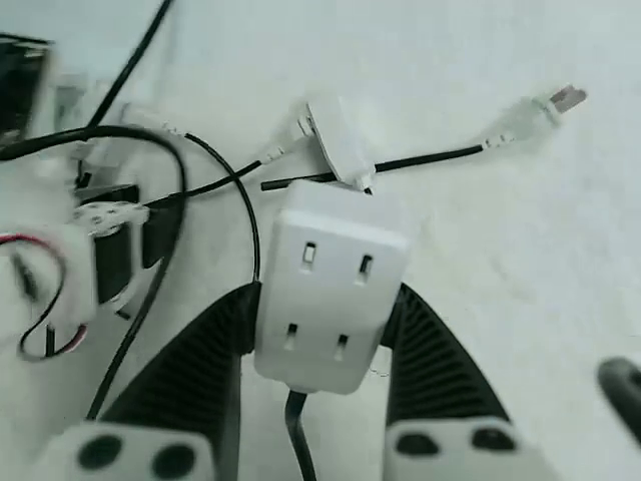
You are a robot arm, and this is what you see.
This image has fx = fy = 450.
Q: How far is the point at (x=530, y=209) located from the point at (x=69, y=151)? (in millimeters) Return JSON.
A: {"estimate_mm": 307}
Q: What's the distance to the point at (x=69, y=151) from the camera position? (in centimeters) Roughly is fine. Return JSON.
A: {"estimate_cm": 33}
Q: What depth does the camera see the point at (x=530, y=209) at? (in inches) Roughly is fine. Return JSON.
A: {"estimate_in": 10}
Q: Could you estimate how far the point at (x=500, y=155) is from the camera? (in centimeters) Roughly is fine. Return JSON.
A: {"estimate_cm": 26}
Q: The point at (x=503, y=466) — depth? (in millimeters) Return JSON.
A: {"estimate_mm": 68}
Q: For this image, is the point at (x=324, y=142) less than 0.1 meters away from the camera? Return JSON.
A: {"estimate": false}
